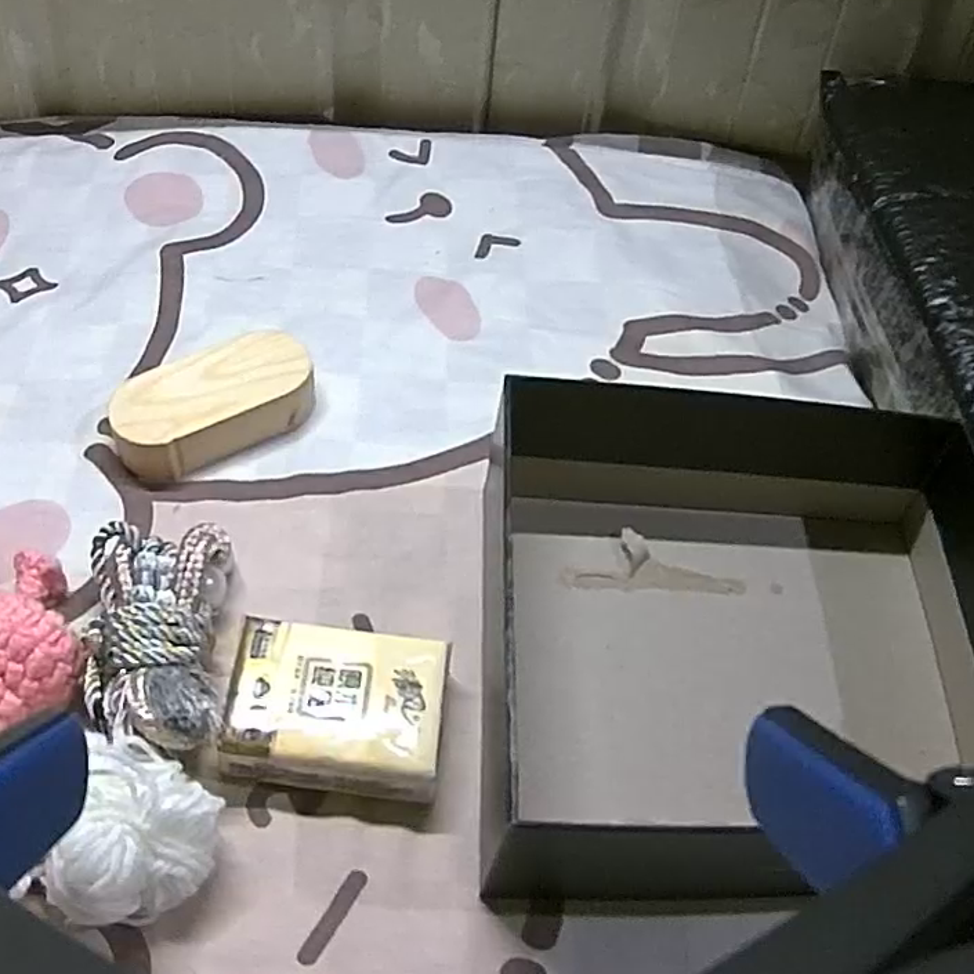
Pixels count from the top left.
Horizontal move in the image needed to bring the white yarn ball to the open black box at <737, 638>: right.
Left/right direction to push the yellow tissue pack to the white yarn ball: left.
In image terms, the vertical direction the oval wooden box at <214, 406> must move to reach the white yarn ball is down.
Relative to the open black box at <737, 638>, the oval wooden box at <214, 406> is on the left in the image.
Vertical direction in the photo, the oval wooden box at <214, 406> to the yellow tissue pack: down.
For the open black box at <737, 638> versus the white yarn ball in the camera frame, the vertical direction is up.
